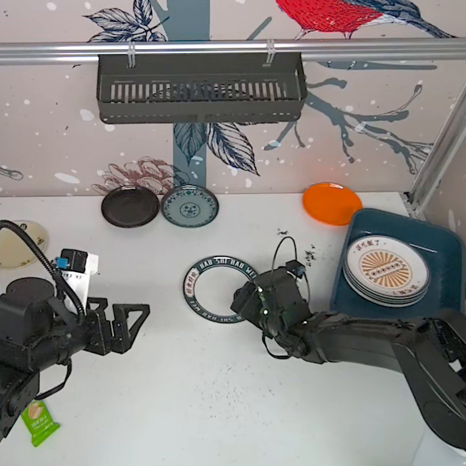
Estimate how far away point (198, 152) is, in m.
1.17
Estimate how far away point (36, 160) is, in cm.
116.9
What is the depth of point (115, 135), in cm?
112.7
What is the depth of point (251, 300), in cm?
88.1
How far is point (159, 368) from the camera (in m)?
0.93
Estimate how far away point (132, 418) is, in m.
0.87
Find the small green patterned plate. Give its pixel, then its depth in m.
(185, 204), 1.211 m
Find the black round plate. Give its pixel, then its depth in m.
(128, 207), 1.302 m
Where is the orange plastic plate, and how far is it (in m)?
(335, 204), 1.205 m
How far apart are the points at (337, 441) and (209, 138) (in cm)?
70.9
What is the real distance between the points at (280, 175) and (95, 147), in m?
0.48
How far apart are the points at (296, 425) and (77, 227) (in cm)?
67.3
